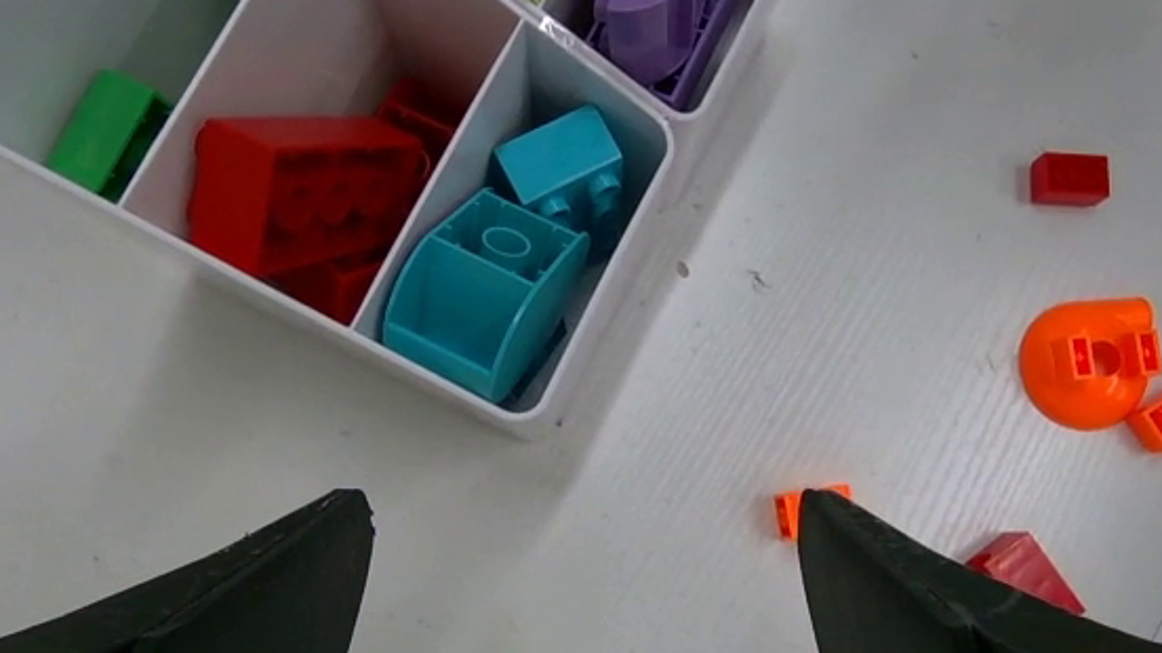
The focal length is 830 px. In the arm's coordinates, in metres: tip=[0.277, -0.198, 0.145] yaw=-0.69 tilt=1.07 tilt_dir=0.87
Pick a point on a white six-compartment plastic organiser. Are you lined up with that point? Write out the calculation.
White six-compartment plastic organiser: at (247, 7)
Spot straight below the gripper: (589, 536)
Error right in the image ≈ -0.074 m
Error up in the image ≈ 0.114 m
Image right, in the arm's axes = (cos(yaw), sin(yaw)) = (cos(-0.69), sin(-0.69)) = (0.771, -0.637)
Image up, in the arm's axes = (-sin(yaw), cos(yaw)) = (0.637, 0.771)
Move = error right × image right + error up × image up = -0.074 × (0.771, -0.637) + 0.114 × (0.637, 0.771) = (0.016, 0.135) m
New position = tip + move = (0.277, -0.198) + (0.016, 0.135) = (0.293, -0.063) m
Distance to move = √(0.016² + 0.135²) = 0.136 m
Lined up (within 0.02 m)? 0.136 ≥ 0.02, so no
